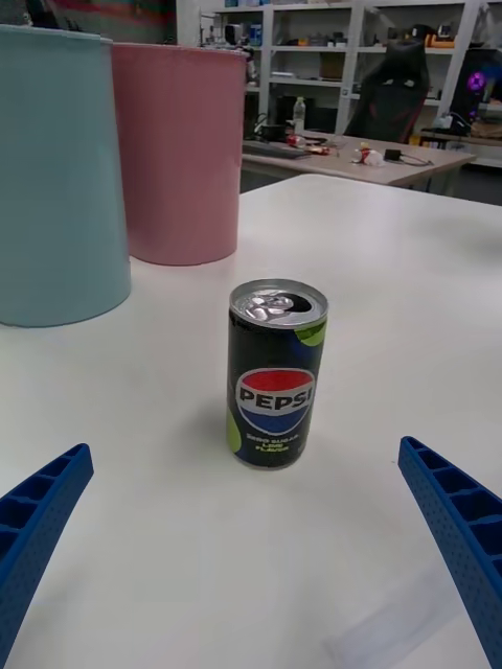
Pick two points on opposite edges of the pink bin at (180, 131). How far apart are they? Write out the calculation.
True size ~ 21.9 cm
Opposite edges: (179, 47), (179, 264)
Size in the image = 264 - 47 = 217 px
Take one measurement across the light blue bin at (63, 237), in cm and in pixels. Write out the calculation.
True size ~ 22.2 cm
Opposite edges: (65, 31), (65, 323)
Size in the image = 323 - 31 = 292 px
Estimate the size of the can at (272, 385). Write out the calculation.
True size ~ 11.1 cm
Opposite edges: (266, 467), (280, 279)
Size in the image = sqrt((280 - 266)**2 + (467 - 279)**2) = 189 px
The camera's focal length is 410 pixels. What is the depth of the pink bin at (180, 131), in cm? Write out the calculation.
Distance = focal length * true size / size in the image = 410 * 21.9 / 217 = 41.4 cm
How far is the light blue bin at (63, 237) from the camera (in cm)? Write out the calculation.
Distance = focal length * true size / size in the image = 410 * 22.2 / 292 = 31.2 cm
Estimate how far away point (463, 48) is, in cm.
525.1
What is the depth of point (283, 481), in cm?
23.9
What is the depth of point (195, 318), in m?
0.398
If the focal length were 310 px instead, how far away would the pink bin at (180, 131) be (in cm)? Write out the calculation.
Distance = focal length * true size / size in the image = 310 * 21.9 / 217 = 31.3 cm
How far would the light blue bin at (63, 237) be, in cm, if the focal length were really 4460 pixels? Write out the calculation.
Distance = focal length * true size / size in the image = 4460 * 22.2 / 292 = 339.1 cm
